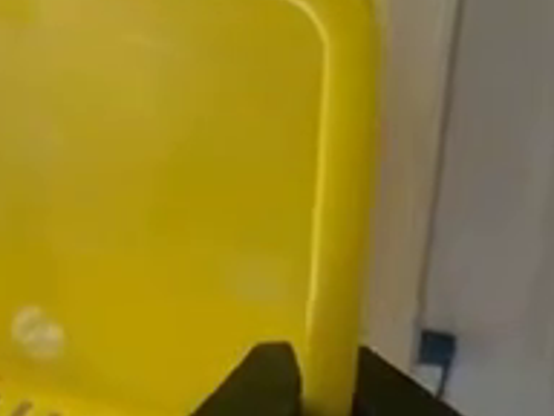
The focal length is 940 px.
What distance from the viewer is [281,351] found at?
10.3 cm

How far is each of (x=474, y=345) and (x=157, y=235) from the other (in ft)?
0.569

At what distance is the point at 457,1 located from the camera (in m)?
0.309

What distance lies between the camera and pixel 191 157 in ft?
0.536

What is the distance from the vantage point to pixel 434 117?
0.312 metres

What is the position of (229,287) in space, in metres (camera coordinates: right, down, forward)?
(-0.009, 0.014, 0.168)

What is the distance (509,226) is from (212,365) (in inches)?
6.42

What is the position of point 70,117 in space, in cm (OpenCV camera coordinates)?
(-3.8, -1.6, 16.9)

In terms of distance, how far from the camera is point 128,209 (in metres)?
0.171

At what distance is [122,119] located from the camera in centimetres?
16.6

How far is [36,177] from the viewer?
0.576 ft

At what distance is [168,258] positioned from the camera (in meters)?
0.171

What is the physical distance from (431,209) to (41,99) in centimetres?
17.4

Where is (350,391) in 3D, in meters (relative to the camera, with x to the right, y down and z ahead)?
(0.007, 0.018, 0.091)

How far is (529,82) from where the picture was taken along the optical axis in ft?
0.999
